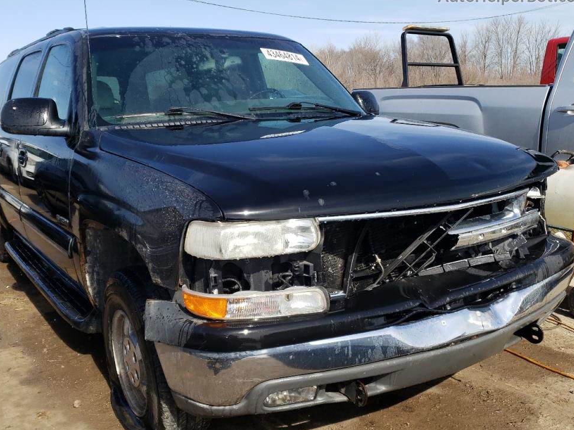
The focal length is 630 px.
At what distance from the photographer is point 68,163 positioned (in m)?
3.24

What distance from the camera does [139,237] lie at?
97.3 inches

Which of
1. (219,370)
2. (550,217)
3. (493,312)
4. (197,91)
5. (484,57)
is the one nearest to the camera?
(219,370)

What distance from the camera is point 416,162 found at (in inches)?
100

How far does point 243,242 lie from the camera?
2.16m

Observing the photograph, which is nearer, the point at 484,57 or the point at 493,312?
the point at 493,312

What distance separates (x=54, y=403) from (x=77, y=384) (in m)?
0.24

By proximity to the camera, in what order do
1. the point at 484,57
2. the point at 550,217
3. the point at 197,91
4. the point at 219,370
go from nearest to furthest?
the point at 219,370 < the point at 197,91 < the point at 550,217 < the point at 484,57

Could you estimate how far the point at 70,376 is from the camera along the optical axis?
3627mm

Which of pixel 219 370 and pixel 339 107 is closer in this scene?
pixel 219 370

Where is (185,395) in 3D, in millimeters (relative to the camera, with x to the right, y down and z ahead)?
(-378, 672, 2321)

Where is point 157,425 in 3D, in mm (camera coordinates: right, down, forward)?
(-554, 902, 2660)

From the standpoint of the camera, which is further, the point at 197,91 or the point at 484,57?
the point at 484,57

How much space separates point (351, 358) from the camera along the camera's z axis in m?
2.23

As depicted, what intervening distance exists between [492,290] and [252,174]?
1123mm

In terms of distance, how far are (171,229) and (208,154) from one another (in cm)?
40

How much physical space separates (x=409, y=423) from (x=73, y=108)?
2.34m

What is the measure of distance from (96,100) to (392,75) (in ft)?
70.8

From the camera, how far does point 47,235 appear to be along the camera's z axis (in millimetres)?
3819

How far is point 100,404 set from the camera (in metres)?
3.29

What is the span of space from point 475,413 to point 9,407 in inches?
94.6

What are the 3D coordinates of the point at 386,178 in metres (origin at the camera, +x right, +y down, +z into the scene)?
(0.37, -0.13, 2.39)

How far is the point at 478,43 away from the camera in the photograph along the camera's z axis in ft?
92.7
